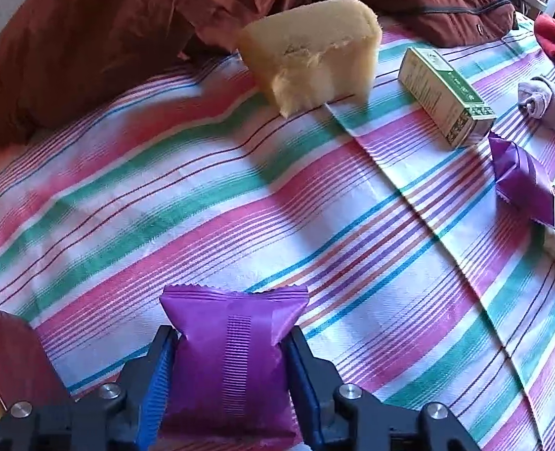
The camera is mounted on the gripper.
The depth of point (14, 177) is 6.2in.
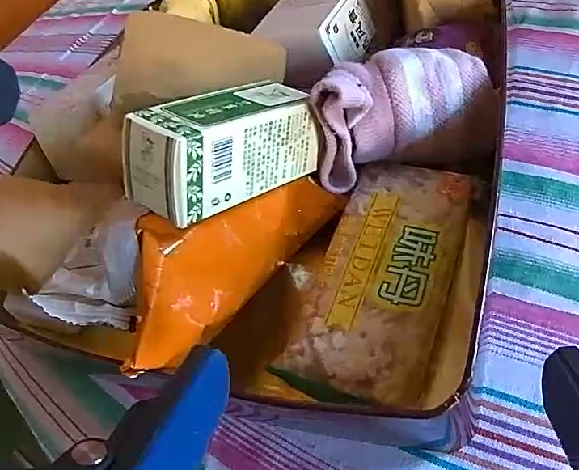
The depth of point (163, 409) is 3.7in.
